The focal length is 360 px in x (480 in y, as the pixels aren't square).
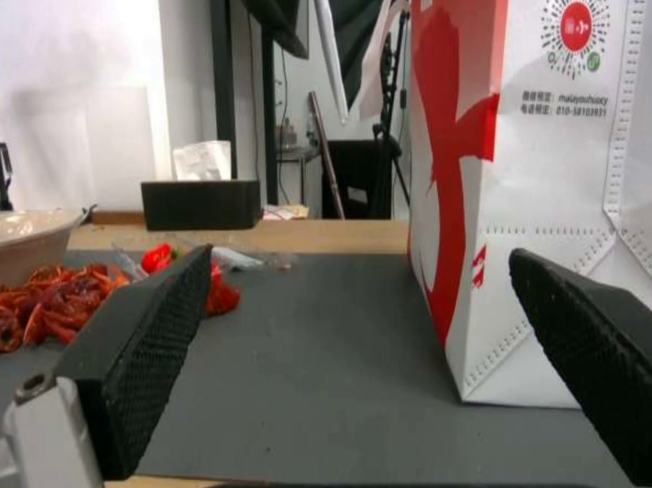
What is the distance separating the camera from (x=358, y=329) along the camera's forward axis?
363 millimetres

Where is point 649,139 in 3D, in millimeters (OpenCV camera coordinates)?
(209, -51, 224)

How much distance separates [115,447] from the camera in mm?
73

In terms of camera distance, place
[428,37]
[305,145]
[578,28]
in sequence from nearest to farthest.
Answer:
1. [578,28]
2. [428,37]
3. [305,145]

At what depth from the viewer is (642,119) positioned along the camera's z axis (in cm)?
22.3

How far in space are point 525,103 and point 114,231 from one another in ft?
2.648

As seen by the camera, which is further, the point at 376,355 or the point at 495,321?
the point at 376,355

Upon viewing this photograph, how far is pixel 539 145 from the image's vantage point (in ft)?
0.740

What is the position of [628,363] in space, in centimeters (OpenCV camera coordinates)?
(6.5, 1.9, 7.5)

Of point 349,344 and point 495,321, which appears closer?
point 495,321

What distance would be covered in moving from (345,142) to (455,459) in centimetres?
257.6

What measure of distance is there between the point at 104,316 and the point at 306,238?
0.614 meters

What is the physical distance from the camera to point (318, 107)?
2.678 metres

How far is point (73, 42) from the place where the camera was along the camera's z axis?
2.726 feet

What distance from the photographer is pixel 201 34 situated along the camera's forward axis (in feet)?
3.269

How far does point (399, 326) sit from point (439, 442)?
5.50 inches

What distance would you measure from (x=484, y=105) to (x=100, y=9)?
0.925 metres

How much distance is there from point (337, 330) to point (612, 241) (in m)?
0.232

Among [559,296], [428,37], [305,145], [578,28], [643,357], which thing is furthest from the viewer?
[305,145]

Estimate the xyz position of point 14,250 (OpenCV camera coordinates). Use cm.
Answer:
(-35.0, 0.6, 39.5)

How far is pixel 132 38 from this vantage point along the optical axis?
2.685ft

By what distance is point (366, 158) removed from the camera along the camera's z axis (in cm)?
262.2

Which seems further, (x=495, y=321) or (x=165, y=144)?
(x=165, y=144)
